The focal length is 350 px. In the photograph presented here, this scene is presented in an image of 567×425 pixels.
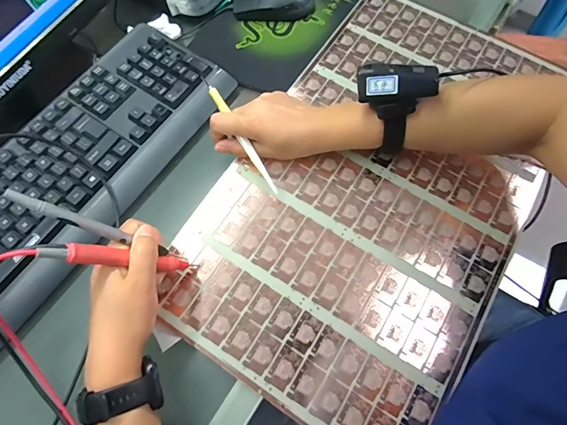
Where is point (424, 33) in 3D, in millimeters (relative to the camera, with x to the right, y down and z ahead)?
(186, -237, 468)

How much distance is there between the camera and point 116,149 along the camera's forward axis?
40.2 cm

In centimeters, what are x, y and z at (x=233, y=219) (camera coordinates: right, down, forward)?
(-5.4, 0.8, 37.8)

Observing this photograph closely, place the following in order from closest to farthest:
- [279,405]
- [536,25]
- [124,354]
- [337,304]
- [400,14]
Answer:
[124,354]
[279,405]
[337,304]
[400,14]
[536,25]

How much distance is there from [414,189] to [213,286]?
0.785ft

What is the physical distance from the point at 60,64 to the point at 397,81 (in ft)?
1.892

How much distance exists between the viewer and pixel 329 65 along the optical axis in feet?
1.477

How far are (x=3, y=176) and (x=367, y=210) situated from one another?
400mm

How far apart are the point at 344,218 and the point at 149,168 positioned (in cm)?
23.3

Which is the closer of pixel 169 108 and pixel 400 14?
pixel 169 108

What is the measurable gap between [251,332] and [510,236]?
0.942 feet

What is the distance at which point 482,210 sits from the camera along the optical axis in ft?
1.266

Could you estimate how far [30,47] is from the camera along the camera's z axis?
40.4cm

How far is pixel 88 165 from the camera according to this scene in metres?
0.395

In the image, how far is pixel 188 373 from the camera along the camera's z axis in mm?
350

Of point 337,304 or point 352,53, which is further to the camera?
point 352,53

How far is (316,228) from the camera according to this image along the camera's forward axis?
37.6cm

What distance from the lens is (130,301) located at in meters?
0.286

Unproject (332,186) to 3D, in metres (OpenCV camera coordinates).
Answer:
(0.054, -0.029, 0.391)

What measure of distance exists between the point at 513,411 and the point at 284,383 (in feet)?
0.583

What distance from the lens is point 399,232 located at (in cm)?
37.5

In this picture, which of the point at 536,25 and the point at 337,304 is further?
the point at 536,25

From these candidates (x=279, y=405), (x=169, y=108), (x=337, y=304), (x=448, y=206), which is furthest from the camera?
(x=169, y=108)
